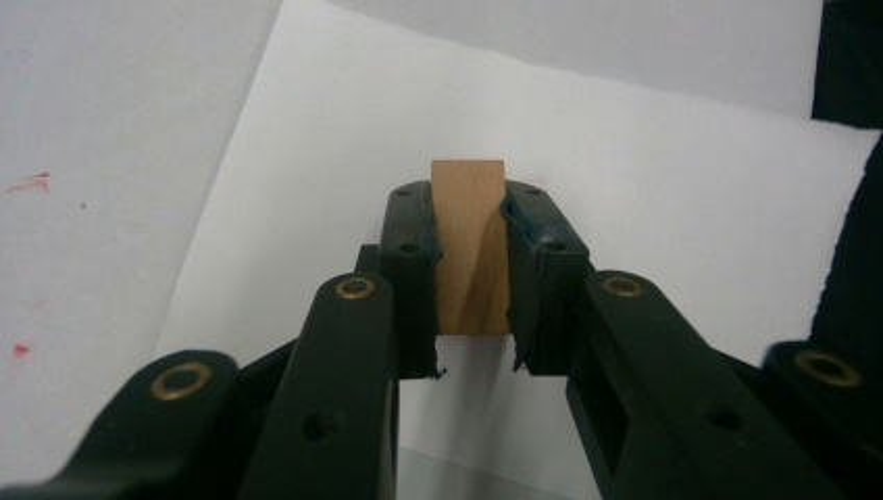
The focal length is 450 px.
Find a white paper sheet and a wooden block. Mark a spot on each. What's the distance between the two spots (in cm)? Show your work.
White paper sheet: at (700, 186), depth ≈ 11.5 cm
Wooden block: at (467, 182), depth ≈ 10.0 cm
Difference across the image ≈ 6.1 cm
Depth difference = 11.5 − 10.0 = 1.5 cm
Straight-line distance = √(difference across the image² + depth difference²) = √(6.1² + 1.5²) = 6.3 cm
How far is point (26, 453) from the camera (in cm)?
10.5
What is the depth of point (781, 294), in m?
0.109
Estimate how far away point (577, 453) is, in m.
0.105
